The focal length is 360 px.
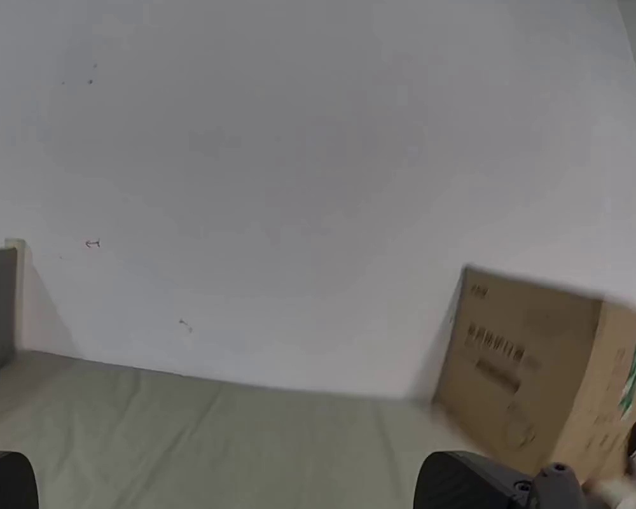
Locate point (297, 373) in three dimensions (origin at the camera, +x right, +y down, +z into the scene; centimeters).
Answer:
(-5.6, 38.4, 114.0)

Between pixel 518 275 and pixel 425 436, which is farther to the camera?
pixel 518 275

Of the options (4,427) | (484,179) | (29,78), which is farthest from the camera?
(484,179)

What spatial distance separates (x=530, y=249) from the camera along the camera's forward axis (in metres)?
1.331

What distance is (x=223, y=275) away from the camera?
106.7 centimetres

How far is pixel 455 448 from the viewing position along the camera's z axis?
0.894m

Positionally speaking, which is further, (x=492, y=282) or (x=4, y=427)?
(x=492, y=282)

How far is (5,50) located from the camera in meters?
0.830

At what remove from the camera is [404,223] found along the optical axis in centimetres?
119.4

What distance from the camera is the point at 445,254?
4.067ft

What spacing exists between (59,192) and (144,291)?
433mm

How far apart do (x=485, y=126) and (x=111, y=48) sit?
1.321 m

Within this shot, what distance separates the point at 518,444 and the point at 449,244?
680mm

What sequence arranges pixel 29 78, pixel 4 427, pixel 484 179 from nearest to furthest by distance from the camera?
pixel 4 427, pixel 29 78, pixel 484 179

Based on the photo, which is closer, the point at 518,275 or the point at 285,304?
the point at 285,304

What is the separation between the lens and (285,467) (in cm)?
67.3

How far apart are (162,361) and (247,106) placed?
0.848 meters

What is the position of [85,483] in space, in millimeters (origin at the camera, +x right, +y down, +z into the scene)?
(-378, 395, 441)

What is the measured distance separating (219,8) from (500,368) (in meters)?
1.414

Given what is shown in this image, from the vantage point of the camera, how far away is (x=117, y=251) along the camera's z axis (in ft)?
3.234

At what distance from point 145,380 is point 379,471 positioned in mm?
697

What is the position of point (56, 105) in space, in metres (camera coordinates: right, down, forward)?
(-0.808, -0.519, 0.905)

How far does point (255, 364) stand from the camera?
1.104 meters
